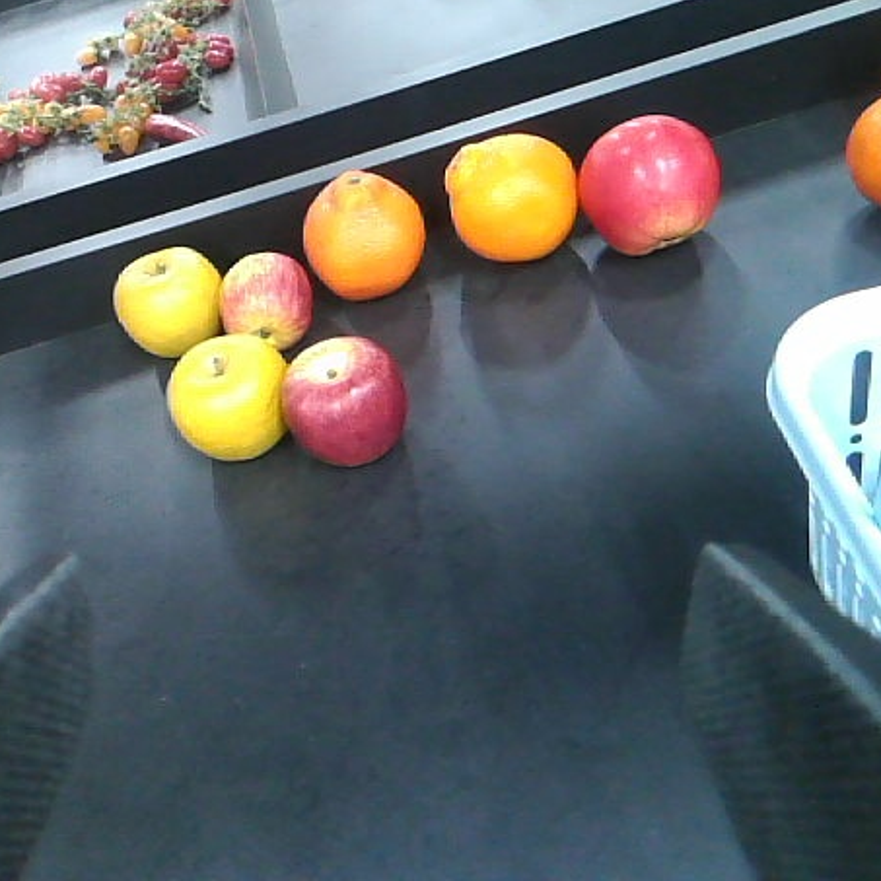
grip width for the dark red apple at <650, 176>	3.6 inches.
